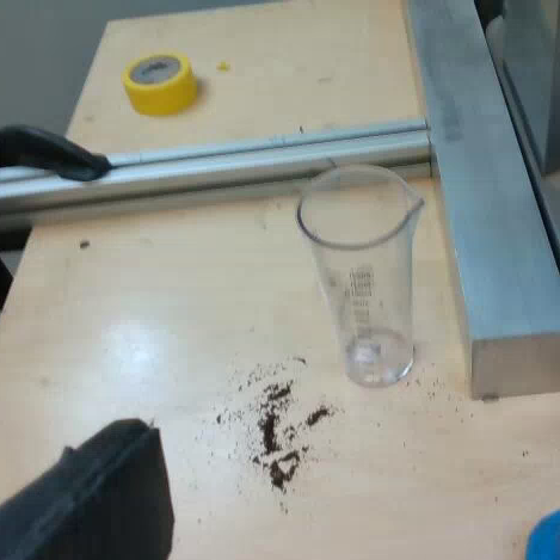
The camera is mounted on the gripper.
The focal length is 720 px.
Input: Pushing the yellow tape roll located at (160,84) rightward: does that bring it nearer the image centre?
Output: yes
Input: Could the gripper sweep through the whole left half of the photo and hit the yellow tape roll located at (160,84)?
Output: yes
